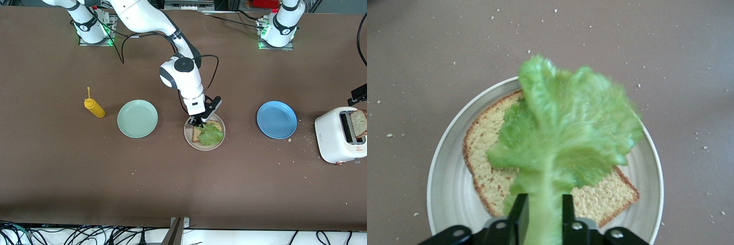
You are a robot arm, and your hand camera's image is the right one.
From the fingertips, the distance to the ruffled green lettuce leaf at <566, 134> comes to 5.5 cm.
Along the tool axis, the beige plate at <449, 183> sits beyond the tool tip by 3.0 cm.
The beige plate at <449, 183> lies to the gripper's left.
